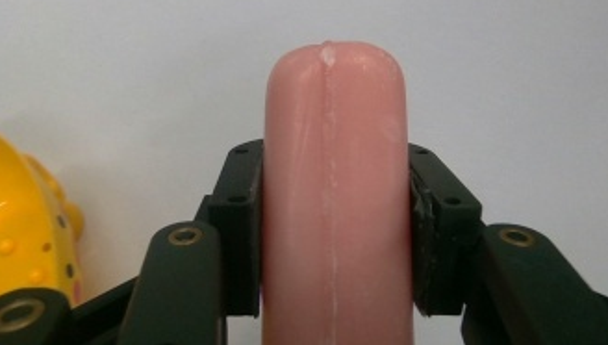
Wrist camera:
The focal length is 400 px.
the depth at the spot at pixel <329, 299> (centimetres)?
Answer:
6.8
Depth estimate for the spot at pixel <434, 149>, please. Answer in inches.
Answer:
9.3
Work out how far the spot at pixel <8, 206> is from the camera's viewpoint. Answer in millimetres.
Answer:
182
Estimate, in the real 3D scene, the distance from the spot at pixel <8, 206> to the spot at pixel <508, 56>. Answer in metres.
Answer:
0.297
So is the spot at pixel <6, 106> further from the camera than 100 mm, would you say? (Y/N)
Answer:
Y
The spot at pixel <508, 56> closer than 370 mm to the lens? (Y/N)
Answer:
Y
